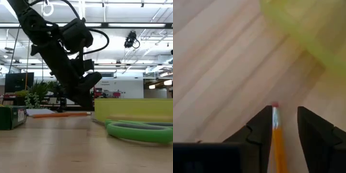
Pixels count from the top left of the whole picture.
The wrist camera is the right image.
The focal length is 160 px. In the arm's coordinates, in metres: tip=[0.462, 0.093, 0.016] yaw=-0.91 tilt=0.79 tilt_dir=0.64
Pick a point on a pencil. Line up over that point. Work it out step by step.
Pencil: at (278, 139)
Going straight down, the gripper lands at: (285, 122)
Gap right in the image ≈ -0.005 m
Gap up in the image ≈ -0.014 m
Image right, in the arm's axes = (cos(yaw), sin(yaw)) = (cos(-0.91), sin(-0.91)) = (0.614, -0.790)
Image up, in the arm's axes = (-sin(yaw), cos(yaw)) = (0.790, 0.614)
Move = gap right × image right + gap up × image up = -0.005 × (0.614, -0.790) + (-0.014) × (0.790, 0.614) = (-0.014, -0.005) m
New position = tip + move = (0.462, 0.093) + (-0.014, -0.005) = (0.448, 0.088) m
Distance to move = √((-0.014)² + (-0.005)²) = 0.015 m
Lined up already (within 0.02 m)? 0.015 < 0.02, so yes
